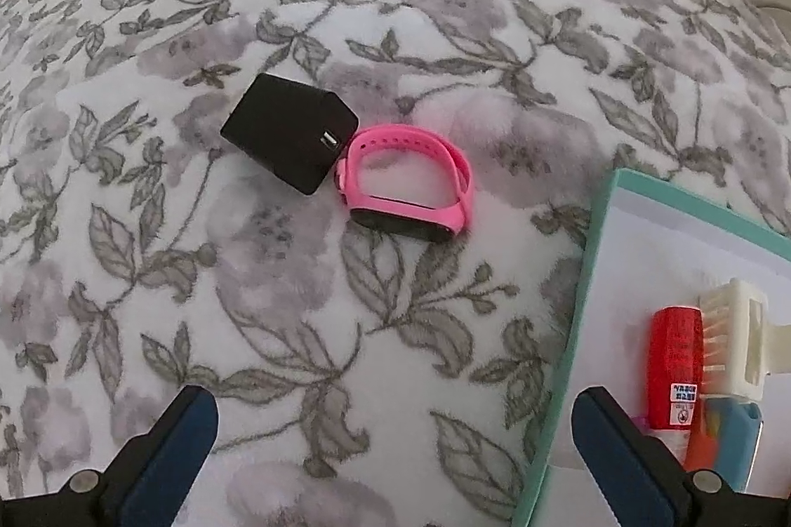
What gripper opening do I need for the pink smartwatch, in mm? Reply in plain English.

A grasp on the pink smartwatch requires a jaw opening of about 61 mm.

